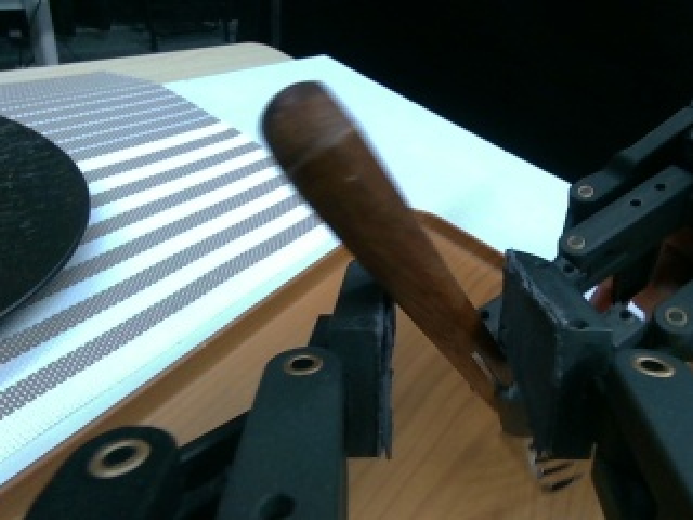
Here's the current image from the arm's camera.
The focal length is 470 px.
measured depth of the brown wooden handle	2in
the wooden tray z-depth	8in
